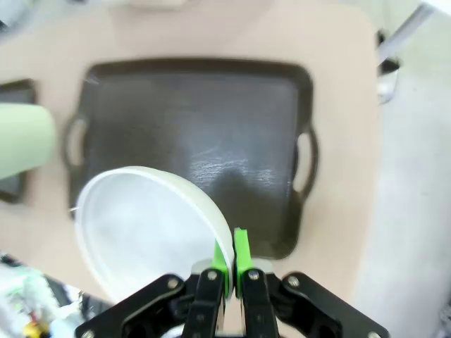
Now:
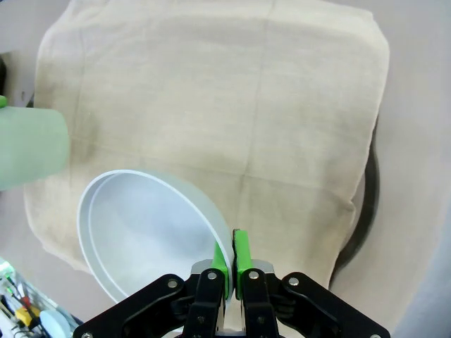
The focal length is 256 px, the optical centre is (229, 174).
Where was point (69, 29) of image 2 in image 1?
[108, 63]
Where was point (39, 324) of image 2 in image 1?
[48, 336]
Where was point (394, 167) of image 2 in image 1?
[329, 138]
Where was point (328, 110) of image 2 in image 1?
[284, 108]
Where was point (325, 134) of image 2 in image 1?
[284, 121]
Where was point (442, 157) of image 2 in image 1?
[361, 128]
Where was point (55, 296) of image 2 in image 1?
[82, 283]
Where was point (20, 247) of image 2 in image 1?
[47, 244]
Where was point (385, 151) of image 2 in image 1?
[322, 129]
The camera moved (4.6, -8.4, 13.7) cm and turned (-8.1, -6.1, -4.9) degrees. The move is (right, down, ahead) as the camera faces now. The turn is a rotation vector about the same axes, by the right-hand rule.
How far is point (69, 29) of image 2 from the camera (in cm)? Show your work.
Same point in image 1: (108, 63)
Lens distortion: too large to triangulate
Estimated depth ≈ 23.8 cm
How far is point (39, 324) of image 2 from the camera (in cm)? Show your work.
Same point in image 1: (48, 336)
Lens distortion: too large to triangulate
Estimated depth ≈ 57.2 cm
